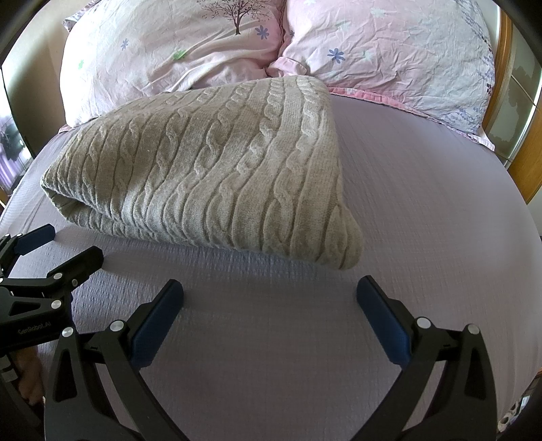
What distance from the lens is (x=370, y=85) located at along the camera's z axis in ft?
0.861

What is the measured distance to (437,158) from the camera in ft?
0.669

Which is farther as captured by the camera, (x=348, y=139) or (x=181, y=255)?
(x=348, y=139)

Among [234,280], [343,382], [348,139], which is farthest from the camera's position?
[348,139]

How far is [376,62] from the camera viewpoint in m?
0.218

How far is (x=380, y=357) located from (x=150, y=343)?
0.399 ft

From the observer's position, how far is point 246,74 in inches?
10.57

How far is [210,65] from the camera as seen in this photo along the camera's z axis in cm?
24.8

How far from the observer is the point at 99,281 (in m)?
0.115

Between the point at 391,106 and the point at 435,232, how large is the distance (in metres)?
0.264

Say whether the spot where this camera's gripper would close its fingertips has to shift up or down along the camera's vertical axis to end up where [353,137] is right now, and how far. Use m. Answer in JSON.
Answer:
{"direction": "up", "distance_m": 0.133}

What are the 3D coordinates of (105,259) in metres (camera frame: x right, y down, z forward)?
(-0.130, 0.030, 0.126)

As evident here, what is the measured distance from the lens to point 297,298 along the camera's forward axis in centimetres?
11.7

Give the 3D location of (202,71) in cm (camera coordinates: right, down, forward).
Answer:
(-10.6, -23.3, 25.5)

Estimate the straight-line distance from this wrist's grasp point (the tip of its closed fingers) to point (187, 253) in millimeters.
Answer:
59

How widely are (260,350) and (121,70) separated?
440 millimetres

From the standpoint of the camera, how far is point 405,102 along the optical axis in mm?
270

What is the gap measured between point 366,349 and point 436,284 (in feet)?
0.238

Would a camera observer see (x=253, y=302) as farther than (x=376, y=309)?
Yes

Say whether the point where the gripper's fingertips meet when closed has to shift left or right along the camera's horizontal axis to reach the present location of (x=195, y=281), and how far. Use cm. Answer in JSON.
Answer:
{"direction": "left", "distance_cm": 4.8}

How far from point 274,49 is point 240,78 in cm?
8.7

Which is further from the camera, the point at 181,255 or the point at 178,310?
the point at 181,255

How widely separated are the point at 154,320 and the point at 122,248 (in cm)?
8.9

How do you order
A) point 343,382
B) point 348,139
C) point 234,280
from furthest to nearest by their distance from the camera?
1. point 348,139
2. point 234,280
3. point 343,382

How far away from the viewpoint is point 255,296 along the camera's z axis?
11.7cm

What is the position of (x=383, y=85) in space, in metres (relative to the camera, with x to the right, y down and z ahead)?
(0.186, -0.223, 0.255)

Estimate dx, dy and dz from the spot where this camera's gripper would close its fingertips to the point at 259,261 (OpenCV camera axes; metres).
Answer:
(-0.008, -0.012, 0.000)
